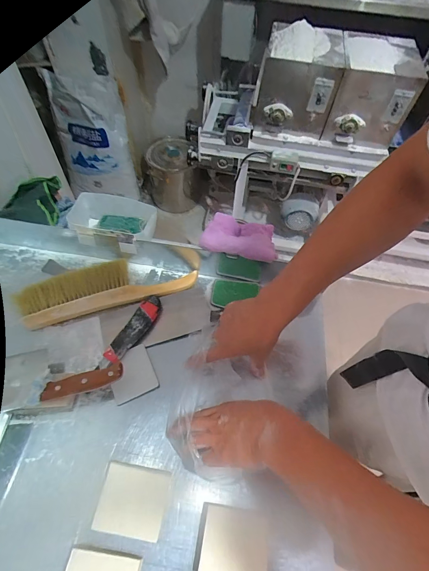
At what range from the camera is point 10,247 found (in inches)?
26.00

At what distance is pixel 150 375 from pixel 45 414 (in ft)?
0.574

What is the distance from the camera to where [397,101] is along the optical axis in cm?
102.7

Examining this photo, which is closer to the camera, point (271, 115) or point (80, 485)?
point (80, 485)

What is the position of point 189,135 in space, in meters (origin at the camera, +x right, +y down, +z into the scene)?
(-0.099, -0.592, 1.197)

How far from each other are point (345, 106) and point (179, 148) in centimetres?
95.0

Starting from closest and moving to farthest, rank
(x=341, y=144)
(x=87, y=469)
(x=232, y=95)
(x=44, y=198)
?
1. (x=87, y=469)
2. (x=44, y=198)
3. (x=341, y=144)
4. (x=232, y=95)

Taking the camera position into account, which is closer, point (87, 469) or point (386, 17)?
point (87, 469)

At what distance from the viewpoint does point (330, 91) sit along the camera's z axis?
1.037 m

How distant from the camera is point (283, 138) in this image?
1188mm

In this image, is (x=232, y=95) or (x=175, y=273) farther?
(x=232, y=95)

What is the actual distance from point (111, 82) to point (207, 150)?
498 mm

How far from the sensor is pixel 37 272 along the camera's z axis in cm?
62.8

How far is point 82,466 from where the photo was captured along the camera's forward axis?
459 millimetres

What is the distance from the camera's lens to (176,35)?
1260mm

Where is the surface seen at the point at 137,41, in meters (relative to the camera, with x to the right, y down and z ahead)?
(-0.302, -0.954, 1.182)

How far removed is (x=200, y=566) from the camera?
39.2 cm

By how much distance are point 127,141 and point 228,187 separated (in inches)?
27.87

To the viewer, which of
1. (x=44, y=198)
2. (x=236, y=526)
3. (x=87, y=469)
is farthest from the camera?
(x=44, y=198)

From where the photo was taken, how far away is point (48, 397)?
468 mm

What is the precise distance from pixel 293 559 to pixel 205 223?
1.731 metres

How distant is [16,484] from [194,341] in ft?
1.106

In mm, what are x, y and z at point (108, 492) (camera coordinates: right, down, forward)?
(-151, 296, 434)
